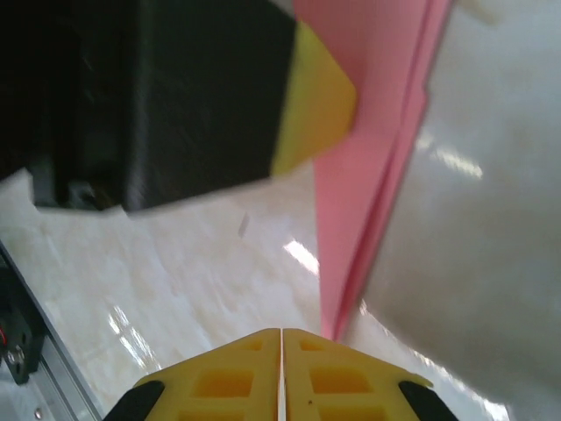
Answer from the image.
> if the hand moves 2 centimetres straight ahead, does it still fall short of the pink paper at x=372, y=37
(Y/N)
Y
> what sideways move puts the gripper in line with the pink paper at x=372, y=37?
28 millimetres right
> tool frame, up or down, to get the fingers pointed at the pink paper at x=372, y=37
up
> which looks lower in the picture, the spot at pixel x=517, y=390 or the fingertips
the spot at pixel x=517, y=390
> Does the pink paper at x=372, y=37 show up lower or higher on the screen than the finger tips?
higher
